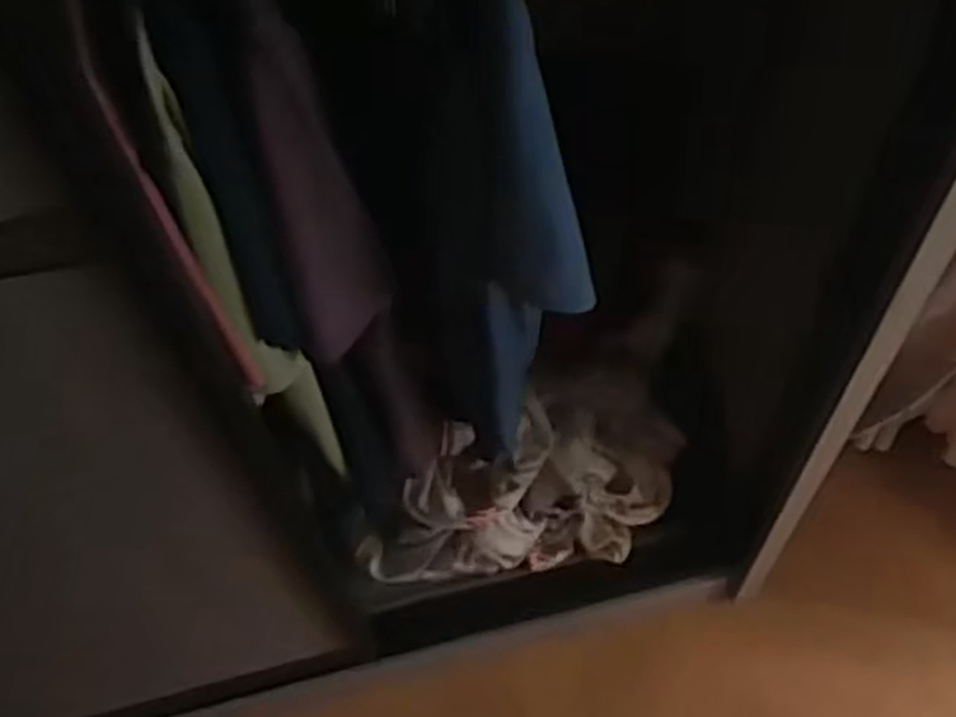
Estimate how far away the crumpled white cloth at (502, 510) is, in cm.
124.0
